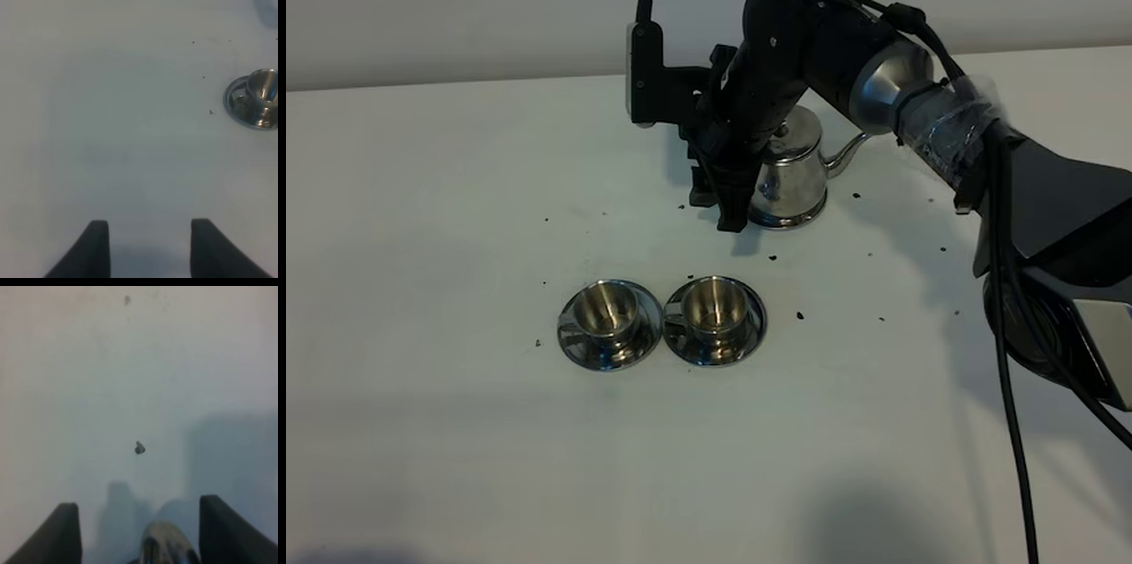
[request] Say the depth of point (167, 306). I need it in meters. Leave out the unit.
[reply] 0.201
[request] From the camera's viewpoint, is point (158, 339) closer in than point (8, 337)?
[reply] nope
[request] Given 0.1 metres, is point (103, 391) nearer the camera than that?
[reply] nope
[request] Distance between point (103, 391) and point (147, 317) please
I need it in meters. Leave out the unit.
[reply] 0.049
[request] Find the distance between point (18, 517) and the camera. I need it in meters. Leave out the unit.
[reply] 0.173
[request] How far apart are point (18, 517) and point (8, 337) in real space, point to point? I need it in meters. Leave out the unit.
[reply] 0.089
